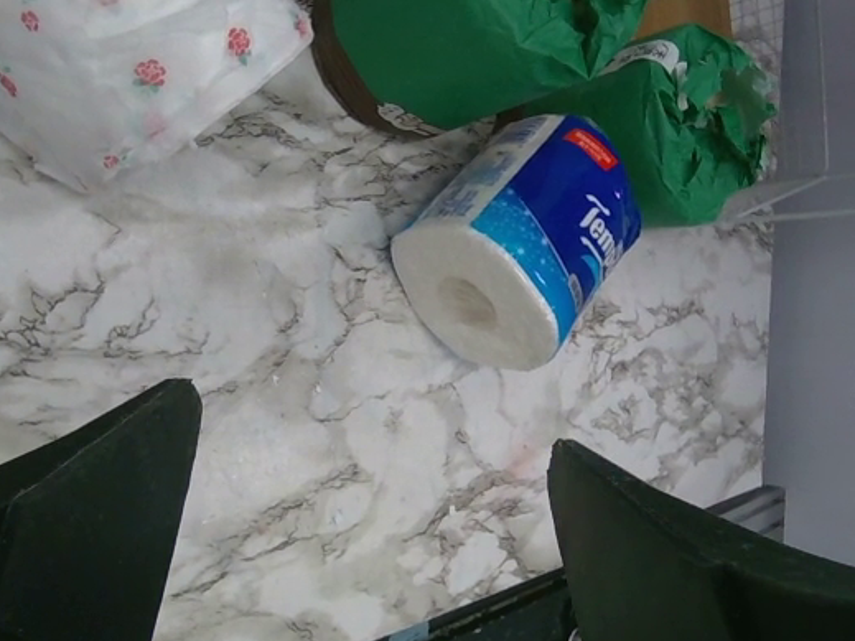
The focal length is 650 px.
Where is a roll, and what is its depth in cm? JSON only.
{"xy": [503, 262], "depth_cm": 32.1}
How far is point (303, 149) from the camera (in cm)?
35.4
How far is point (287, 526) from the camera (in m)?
0.366
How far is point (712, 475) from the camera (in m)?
0.672
